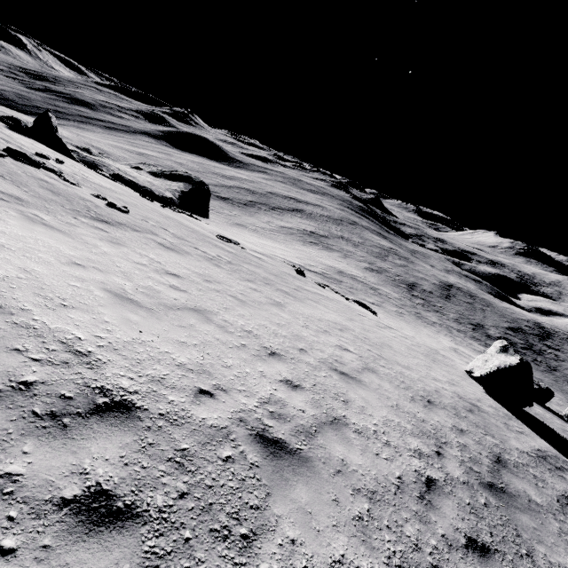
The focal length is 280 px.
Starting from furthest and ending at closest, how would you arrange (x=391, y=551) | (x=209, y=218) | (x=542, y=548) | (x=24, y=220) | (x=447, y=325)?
(x=209, y=218)
(x=447, y=325)
(x=24, y=220)
(x=542, y=548)
(x=391, y=551)

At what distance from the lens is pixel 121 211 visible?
12992mm

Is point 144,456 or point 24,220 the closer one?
point 144,456

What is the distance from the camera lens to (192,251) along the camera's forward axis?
12.6 m

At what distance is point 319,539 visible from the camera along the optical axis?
3490 mm

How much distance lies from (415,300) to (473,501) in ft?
134

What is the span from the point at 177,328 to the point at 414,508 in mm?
5474

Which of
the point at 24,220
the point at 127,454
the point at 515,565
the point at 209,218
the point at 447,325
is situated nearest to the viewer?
the point at 127,454

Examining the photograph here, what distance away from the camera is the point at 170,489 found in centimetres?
296

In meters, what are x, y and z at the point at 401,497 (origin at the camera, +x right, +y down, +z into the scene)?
(2.04, 3.70, 4.93)

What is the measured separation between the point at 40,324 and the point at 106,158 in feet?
184

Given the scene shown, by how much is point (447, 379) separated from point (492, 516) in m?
7.38

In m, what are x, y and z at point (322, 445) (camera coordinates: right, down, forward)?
(0.69, 2.87, 5.06)

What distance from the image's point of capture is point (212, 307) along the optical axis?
7.92m

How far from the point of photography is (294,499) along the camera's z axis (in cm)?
378

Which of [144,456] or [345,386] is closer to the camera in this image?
[144,456]

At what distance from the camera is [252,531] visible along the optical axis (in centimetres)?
312

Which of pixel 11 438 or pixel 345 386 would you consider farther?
pixel 345 386

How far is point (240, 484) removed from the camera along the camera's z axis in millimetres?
3500

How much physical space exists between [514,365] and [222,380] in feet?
47.1

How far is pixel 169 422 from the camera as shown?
11.8ft

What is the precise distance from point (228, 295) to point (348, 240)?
6155 centimetres

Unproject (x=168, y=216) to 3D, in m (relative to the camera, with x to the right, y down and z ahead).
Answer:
(-7.60, -4.45, 18.62)
